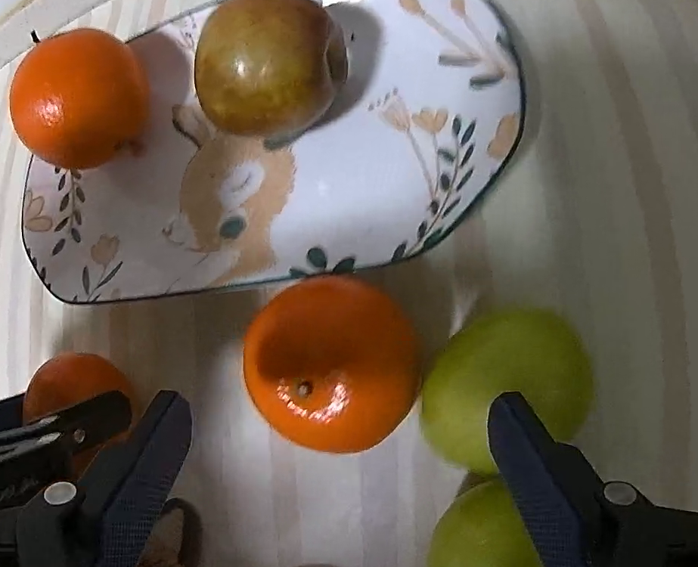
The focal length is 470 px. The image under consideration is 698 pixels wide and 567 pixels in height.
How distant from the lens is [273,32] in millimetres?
155

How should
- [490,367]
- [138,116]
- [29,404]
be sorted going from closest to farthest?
[490,367] → [29,404] → [138,116]

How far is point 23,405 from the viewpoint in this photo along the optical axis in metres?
0.189

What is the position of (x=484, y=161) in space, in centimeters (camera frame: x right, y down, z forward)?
(5.2, -4.6, 16.9)

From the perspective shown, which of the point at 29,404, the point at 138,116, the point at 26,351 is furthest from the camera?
the point at 26,351

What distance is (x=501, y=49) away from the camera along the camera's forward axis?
170 millimetres

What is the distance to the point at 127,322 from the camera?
235 millimetres

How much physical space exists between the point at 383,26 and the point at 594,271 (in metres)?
0.151

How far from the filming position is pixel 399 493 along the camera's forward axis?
0.596ft

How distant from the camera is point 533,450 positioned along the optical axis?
0.086 m

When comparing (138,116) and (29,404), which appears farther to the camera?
(138,116)

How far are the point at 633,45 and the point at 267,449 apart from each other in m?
0.263

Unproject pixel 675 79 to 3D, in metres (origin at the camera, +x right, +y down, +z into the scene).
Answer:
(0.159, -0.097, 0.170)

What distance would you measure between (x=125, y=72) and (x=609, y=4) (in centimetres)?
25.2

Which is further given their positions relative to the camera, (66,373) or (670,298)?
(66,373)

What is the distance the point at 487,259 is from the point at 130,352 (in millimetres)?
185

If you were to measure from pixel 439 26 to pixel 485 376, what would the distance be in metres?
0.158

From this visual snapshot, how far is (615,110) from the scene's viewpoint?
7.03 inches

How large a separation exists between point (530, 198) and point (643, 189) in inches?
2.08

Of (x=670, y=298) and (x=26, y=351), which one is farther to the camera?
(x=26, y=351)

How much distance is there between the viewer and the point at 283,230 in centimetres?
20.4

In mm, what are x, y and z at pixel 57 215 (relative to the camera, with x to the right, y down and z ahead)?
(-179, -41, 245)

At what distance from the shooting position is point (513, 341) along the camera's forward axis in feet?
0.447
